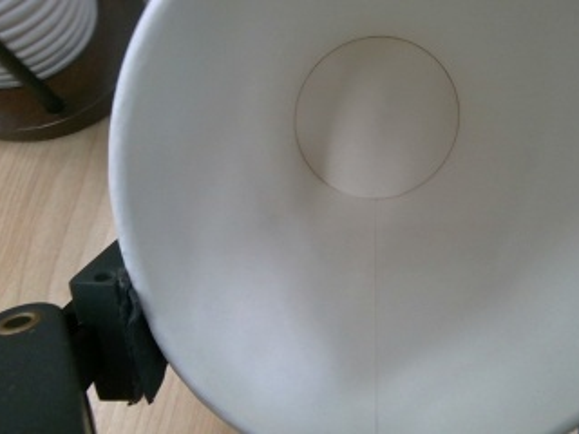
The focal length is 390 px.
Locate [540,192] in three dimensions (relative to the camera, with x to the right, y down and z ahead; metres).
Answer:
(0.057, -0.006, 0.085)

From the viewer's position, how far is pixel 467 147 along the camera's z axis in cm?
11.1

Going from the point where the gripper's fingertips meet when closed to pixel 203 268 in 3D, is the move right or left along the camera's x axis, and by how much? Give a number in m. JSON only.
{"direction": "left", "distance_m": 0.036}

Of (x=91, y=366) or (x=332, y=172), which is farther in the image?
(x=332, y=172)

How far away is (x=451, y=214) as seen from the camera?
113 millimetres

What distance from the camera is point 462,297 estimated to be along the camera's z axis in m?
0.09

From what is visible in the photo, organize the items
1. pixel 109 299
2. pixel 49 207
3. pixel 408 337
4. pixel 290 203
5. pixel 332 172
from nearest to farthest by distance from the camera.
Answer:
pixel 109 299 < pixel 408 337 < pixel 290 203 < pixel 332 172 < pixel 49 207

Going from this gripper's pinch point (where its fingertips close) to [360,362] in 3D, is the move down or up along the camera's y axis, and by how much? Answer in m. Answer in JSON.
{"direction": "down", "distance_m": 0.030}

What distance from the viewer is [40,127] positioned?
176 mm

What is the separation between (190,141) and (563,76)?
7.5 cm

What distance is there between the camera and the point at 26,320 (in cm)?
6.5

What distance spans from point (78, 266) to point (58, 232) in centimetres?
1.8

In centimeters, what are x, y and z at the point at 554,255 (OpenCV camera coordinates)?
(5.6, 0.8, 7.8)

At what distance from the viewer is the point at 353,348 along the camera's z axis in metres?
0.09

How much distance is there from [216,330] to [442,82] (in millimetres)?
94

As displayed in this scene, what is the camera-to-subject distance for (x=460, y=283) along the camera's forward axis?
93 mm

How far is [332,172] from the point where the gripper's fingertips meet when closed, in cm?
3.7

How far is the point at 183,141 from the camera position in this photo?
78mm

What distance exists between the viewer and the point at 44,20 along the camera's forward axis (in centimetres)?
15.8

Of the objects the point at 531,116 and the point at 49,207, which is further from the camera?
the point at 49,207

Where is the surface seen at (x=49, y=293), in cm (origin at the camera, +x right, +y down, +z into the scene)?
(-9.9, 3.2, 17.0)

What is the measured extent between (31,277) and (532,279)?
0.603 feet

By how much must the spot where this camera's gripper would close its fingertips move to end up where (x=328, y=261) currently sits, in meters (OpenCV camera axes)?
(-0.007, 0.011, 0.002)

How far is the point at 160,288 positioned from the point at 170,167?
0.90 inches

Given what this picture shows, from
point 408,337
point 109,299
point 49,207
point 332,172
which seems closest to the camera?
point 109,299

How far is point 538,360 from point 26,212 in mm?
195

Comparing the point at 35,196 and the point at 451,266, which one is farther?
the point at 35,196
